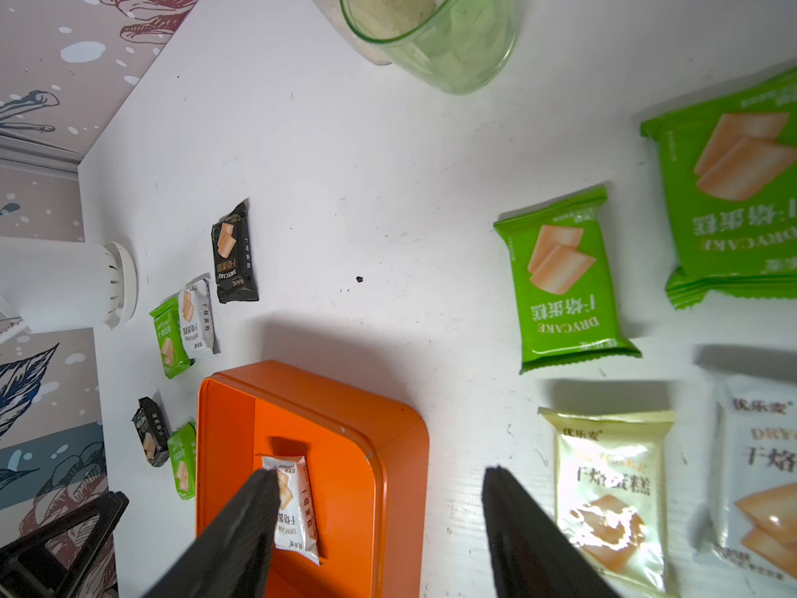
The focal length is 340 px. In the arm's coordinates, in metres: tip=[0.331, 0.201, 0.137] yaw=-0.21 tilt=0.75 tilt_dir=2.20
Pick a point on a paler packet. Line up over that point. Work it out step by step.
Paler packet: pixel (610, 478)
Going straight down, the gripper lands at: (502, 386)
Error right in the picture ~ 0.052 m
Error up in the picture ~ -0.030 m
Picture right, in the arm's axes = (cos(yaw), sin(yaw)) = (cos(-0.21), sin(-0.21)) = (0.978, -0.208)
Picture up, in the arm's axes = (-sin(yaw), cos(yaw)) = (0.208, 0.978)
Move = error right * picture right + error up * picture up = 0.052 * (0.978, -0.208) + (-0.030) * (0.208, 0.978) = (0.045, -0.040) m
Target = tip + move = (0.331, 0.201) + (0.045, -0.040) = (0.376, 0.161) m
Length of the move = sqrt(0.045**2 + (-0.040)**2) = 0.060 m
Lined up before the move (within 0.02 m)? 0.060 >= 0.02, so no
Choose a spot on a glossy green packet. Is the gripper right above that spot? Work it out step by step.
Glossy green packet: pixel (560, 265)
Going straight down, the gripper lands at: (502, 386)
Error right in the picture ~ 0.031 m
Error up in the picture ~ 0.064 m
Picture right, in the arm's axes = (cos(yaw), sin(yaw)) = (cos(-0.21), sin(-0.21)) = (0.978, -0.208)
Picture up, in the arm's axes = (-sin(yaw), cos(yaw)) = (0.208, 0.978)
Move = error right * picture right + error up * picture up = 0.031 * (0.978, -0.208) + 0.064 * (0.208, 0.978) = (0.044, 0.056) m
Target = tip + move = (0.331, 0.201) + (0.044, 0.056) = (0.375, 0.257) m
Length of the move = sqrt(0.044**2 + 0.056**2) = 0.071 m
Lined up (within 0.02 m)? 0.071 >= 0.02, so no
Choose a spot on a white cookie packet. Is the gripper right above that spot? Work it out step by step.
White cookie packet: pixel (296, 537)
Going straight down, the gripper lands at: (502, 386)
Error right in the picture ~ -0.160 m
Error up in the picture ~ -0.136 m
Picture right, in the arm's axes = (cos(yaw), sin(yaw)) = (cos(-0.21), sin(-0.21)) = (0.978, -0.208)
Picture up, in the arm's axes = (-sin(yaw), cos(yaw)) = (0.208, 0.978)
Move = error right * picture right + error up * picture up = -0.160 * (0.978, -0.208) + (-0.136) * (0.208, 0.978) = (-0.185, -0.100) m
Target = tip + move = (0.331, 0.201) + (-0.185, -0.100) = (0.146, 0.101) m
Length of the move = sqrt((-0.185)**2 + (-0.100)**2) = 0.210 m
Lined up (within 0.02 m)? 0.210 >= 0.02, so no
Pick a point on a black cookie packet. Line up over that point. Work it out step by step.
Black cookie packet: pixel (229, 233)
Going straight down, the gripper lands at: (502, 386)
Error right in the picture ~ -0.251 m
Error up in the picture ~ 0.104 m
Picture right, in the arm's axes = (cos(yaw), sin(yaw)) = (cos(-0.21), sin(-0.21)) = (0.978, -0.208)
Picture up, in the arm's axes = (-sin(yaw), cos(yaw)) = (0.208, 0.978)
Move = error right * picture right + error up * picture up = -0.251 * (0.978, -0.208) + 0.104 * (0.208, 0.978) = (-0.224, 0.154) m
Target = tip + move = (0.331, 0.201) + (-0.224, 0.154) = (0.107, 0.355) m
Length of the move = sqrt((-0.224)**2 + 0.154**2) = 0.272 m
Lined up before the move (within 0.02 m)? 0.272 >= 0.02, so no
